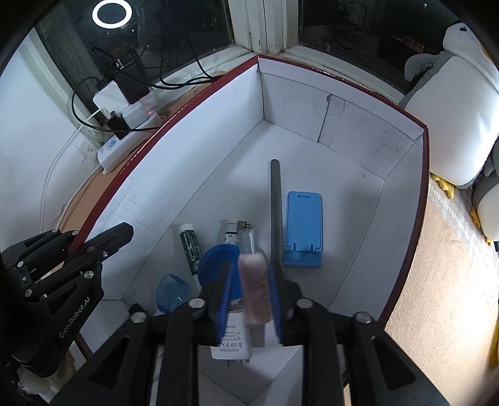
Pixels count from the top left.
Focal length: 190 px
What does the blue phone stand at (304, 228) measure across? 3.8 centimetres.
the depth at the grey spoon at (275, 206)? 19.6 centimetres.
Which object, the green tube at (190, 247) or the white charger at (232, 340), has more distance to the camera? The green tube.
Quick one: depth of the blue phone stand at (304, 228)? 18.2 centimetres.
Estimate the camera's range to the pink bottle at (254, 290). 11.0 centimetres.
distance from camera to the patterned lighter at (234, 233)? 18.2 centimetres.
